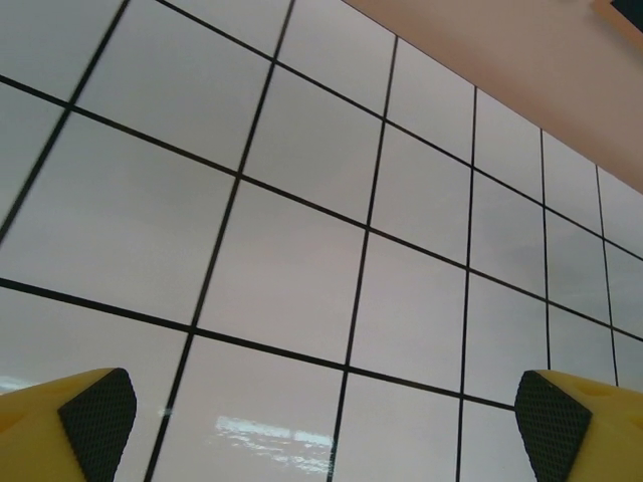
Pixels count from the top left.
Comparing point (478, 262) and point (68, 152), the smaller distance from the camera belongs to point (68, 152).
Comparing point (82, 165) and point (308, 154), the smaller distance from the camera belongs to point (82, 165).
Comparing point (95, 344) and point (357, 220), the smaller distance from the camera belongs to point (95, 344).
